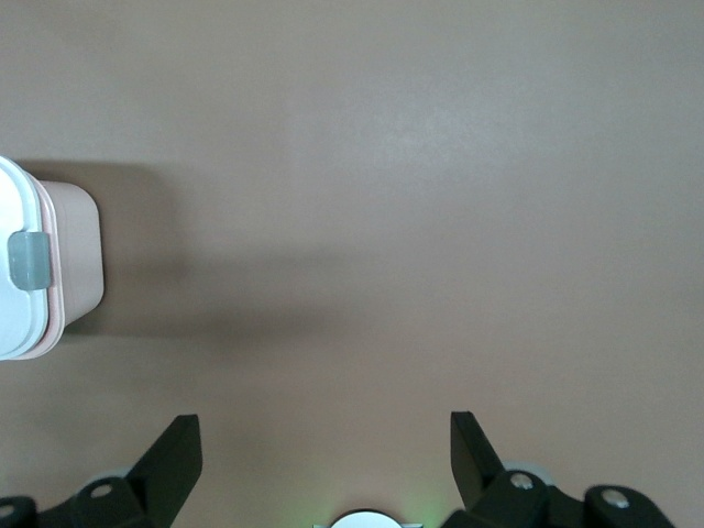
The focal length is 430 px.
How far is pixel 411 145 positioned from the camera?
599 millimetres

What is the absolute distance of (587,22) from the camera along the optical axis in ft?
1.84

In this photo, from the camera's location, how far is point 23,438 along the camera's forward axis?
696 millimetres

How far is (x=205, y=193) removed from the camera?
0.62 m

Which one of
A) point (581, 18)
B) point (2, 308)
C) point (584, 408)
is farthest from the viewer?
point (584, 408)

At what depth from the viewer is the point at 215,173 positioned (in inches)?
24.16

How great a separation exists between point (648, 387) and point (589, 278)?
20.5 cm

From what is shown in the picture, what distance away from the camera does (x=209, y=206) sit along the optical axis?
622 mm

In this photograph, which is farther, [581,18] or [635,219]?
[635,219]

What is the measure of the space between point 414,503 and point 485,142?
0.59 metres

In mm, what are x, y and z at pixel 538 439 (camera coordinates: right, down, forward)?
(294, 278, 677)

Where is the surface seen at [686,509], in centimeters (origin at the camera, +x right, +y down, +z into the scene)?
(54.2, 39.8, 69.2)

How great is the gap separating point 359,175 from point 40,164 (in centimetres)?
46.7

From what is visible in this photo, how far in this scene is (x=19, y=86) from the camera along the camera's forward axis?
1.963 ft

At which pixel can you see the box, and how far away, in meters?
(69, 259), 0.526 meters

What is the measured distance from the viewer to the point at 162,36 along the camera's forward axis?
581 mm

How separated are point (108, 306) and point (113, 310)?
11 mm

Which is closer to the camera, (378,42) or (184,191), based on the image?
(378,42)
